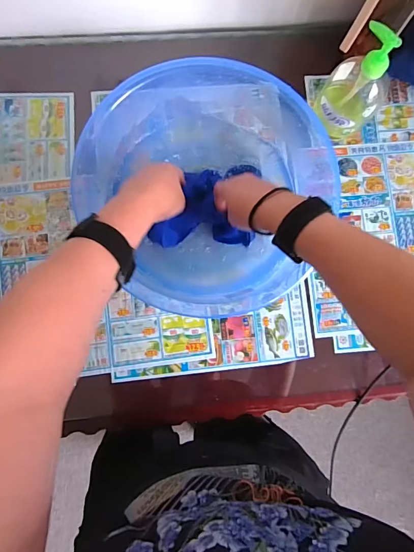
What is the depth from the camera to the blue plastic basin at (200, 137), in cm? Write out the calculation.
Edge pixels: (71, 188), (341, 188)
Real size across the view ≈ 36.5 cm
Apparent size = 341 - 71 = 270 px
Focal length ≈ 380 px
Depth = focal length × real size / apparent size = 380 × 36.5 / 270 = 51.4 cm
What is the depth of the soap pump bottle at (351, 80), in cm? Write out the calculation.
Edge pixels: (398, 35), (327, 131)
Real size across the view ≈ 16.3 cm
Apparent size = √((398 - 327)² + (131 - 35)²) = 119 px
Depth = focal length × real size / apparent size = 380 × 16.3 / 119 = 52.1 cm
